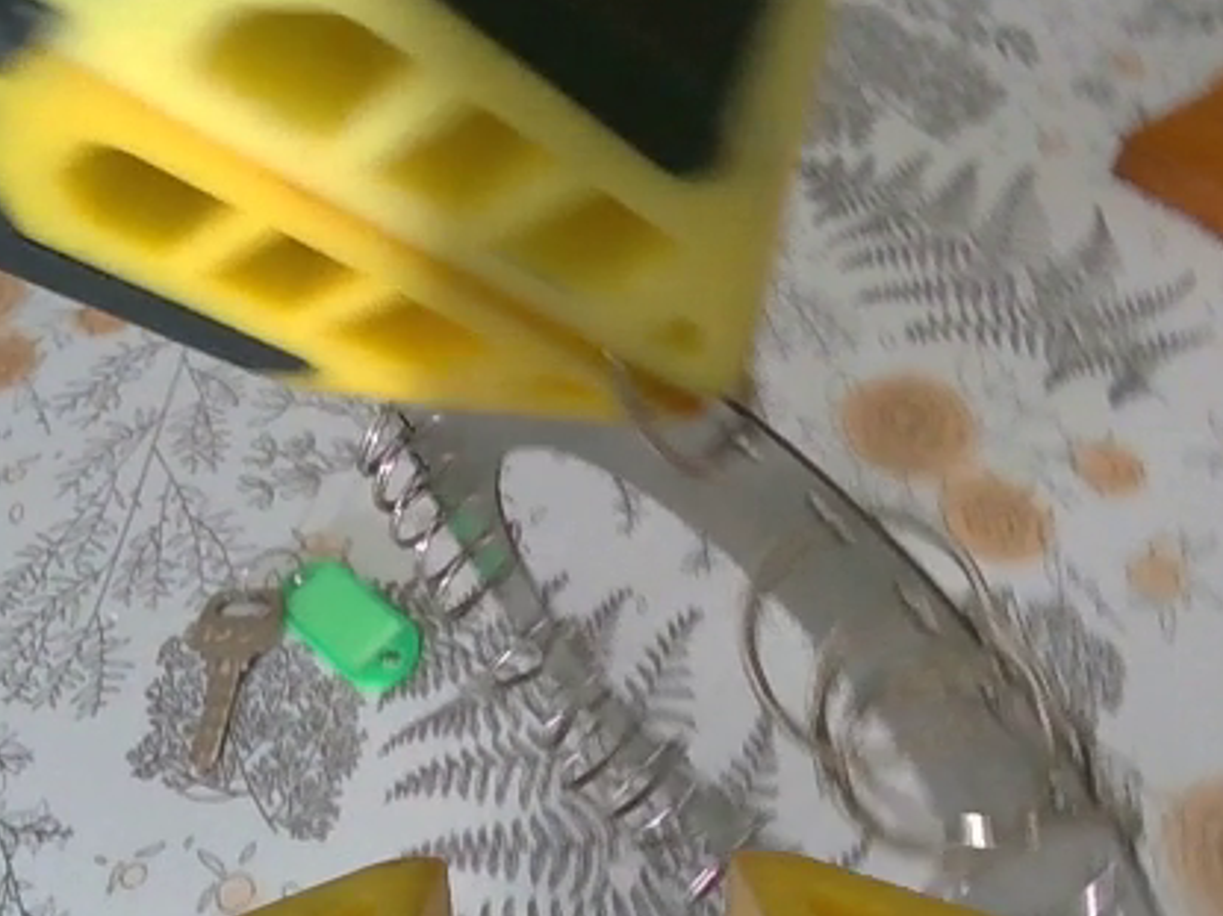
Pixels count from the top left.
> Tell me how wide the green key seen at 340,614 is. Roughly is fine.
0.02m or so.
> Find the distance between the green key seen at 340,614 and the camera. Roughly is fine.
Approximately 0.31m.
